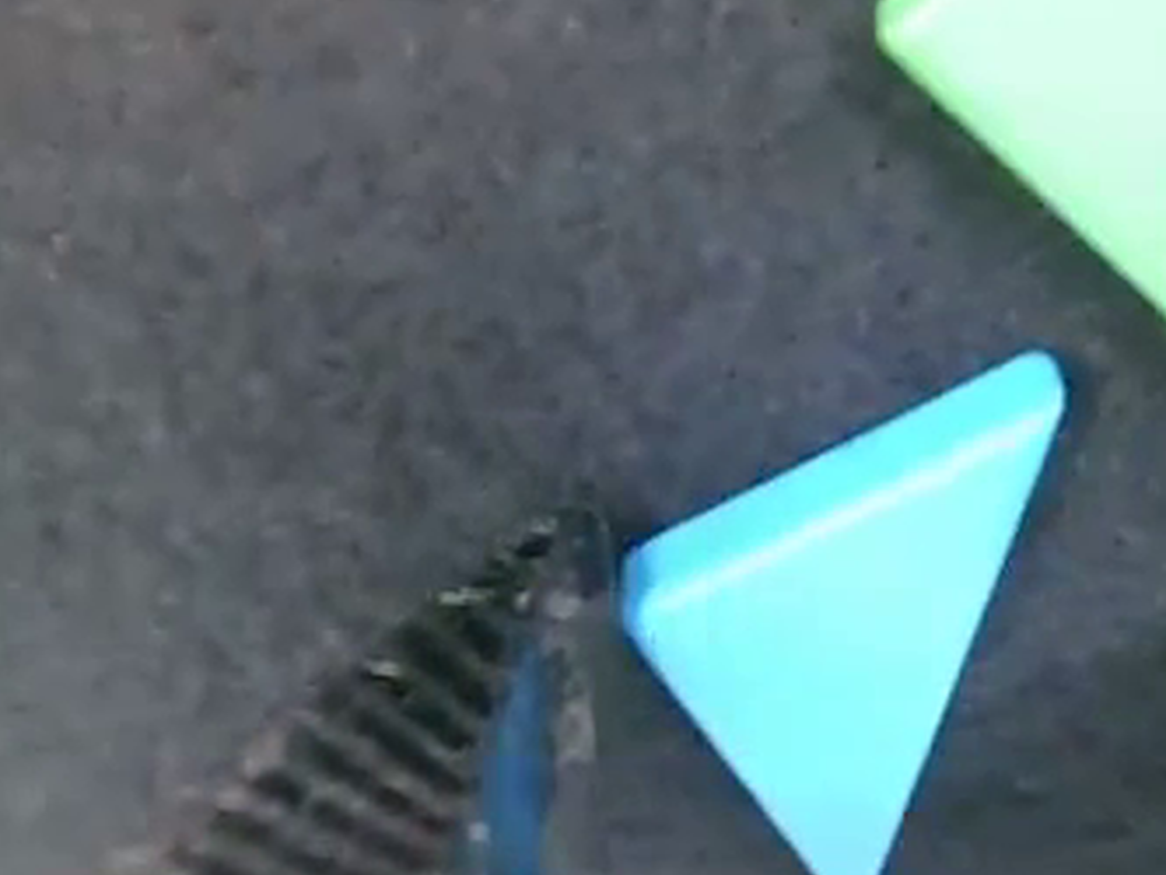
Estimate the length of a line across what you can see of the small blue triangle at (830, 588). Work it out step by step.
True span ≈ 2.3 cm
Edge pixels: (674, 525), (972, 646)
Apparent span = √((972 − 674)² + (646 − 525)²) = 322 px
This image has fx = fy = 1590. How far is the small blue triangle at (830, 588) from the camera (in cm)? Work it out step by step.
Depth = focal length × true span / apparent span = 1590 × 2.3 / 322 = 11.4 cm
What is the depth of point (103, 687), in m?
0.12
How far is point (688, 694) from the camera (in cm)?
11.4
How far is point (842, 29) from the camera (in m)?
0.10
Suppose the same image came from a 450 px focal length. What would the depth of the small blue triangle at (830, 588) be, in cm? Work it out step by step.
Depth = focal length × true span / apparent span = 450 × 2.3 / 322 = 3.2 cm
